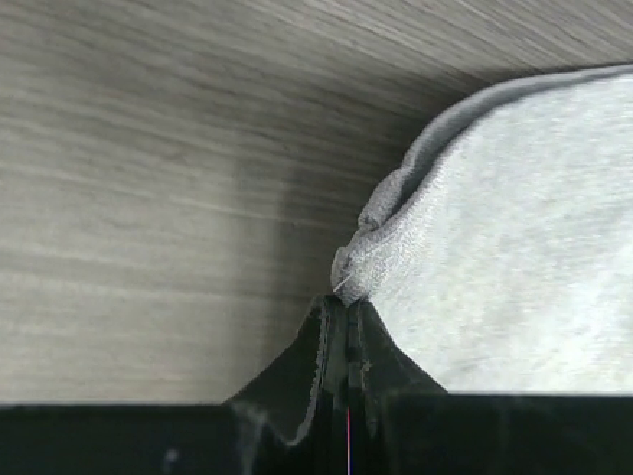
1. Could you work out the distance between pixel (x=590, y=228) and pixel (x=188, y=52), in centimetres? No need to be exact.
~18 centimetres
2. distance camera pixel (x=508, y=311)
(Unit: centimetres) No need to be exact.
~25 centimetres
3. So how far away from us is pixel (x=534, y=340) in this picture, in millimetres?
~273 millimetres
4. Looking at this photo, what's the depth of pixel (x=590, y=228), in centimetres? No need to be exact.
~24 centimetres
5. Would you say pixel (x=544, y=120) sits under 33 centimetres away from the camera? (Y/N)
Y
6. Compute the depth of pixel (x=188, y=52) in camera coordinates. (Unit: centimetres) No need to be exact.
~15 centimetres
